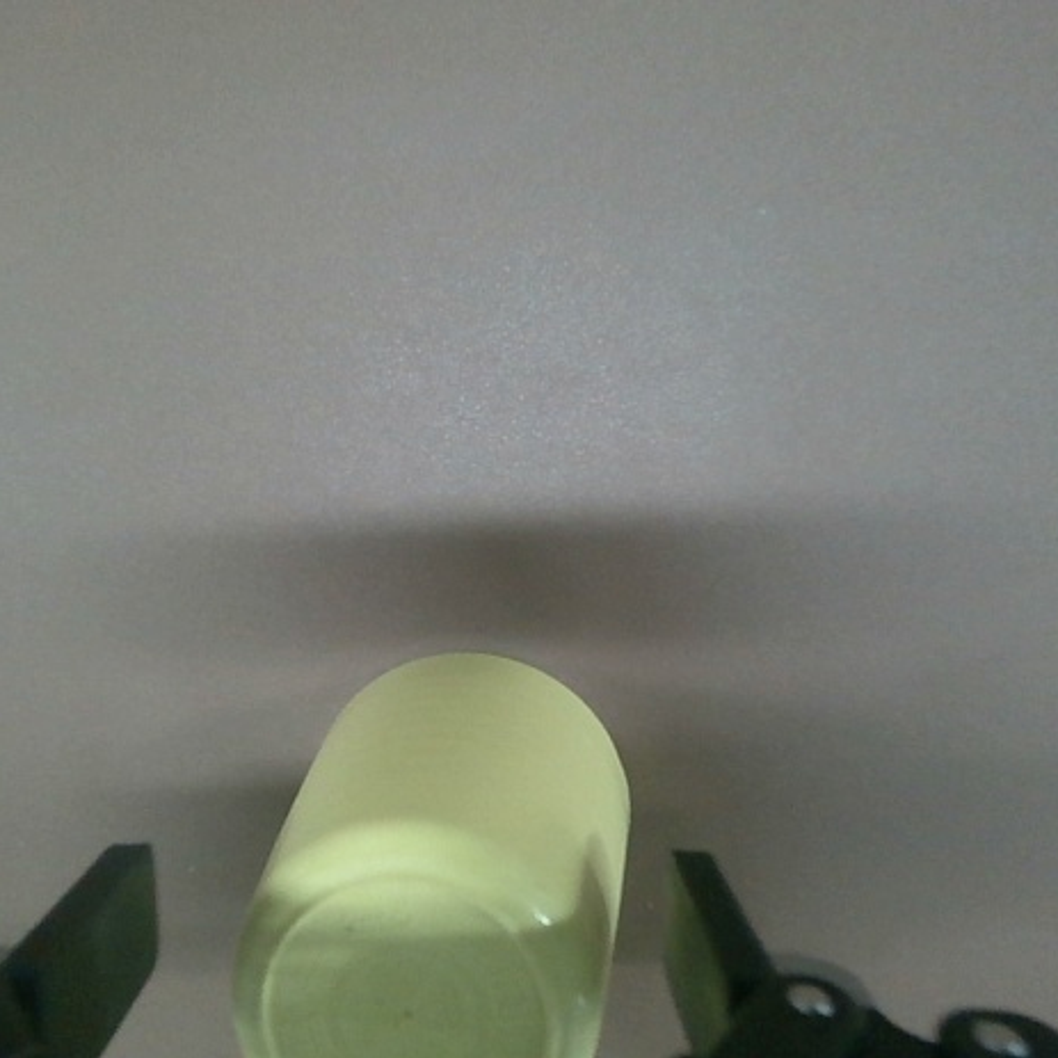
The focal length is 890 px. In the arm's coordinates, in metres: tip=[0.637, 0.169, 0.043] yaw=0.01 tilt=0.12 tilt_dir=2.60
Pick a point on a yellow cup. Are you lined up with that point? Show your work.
Yellow cup: at (437, 890)
Where the gripper would land: (420, 873)
Offset right in the picture: about 0.009 m
Offset up in the picture: about 0.015 m
Picture right, in the arm's axes = (cos(yaw), sin(yaw)) = (cos(0.01), sin(0.01)) = (1.000, 0.010)
Picture up, in the arm's axes = (-sin(yaw), cos(yaw)) = (-0.010, 1.000)
Move = offset right * picture right + offset up * picture up = 0.009 * (1.000, 0.010) + 0.015 * (-0.010, 1.000) = (0.009, 0.015) m
New position = tip + move = (0.637, 0.169) + (0.009, 0.015) = (0.646, 0.184) m
Distance to move = sqrt(0.009^2 + 0.015^2) = 0.017 m
Lined up (within 0.02 m)? 0.017 < 0.02, so yes
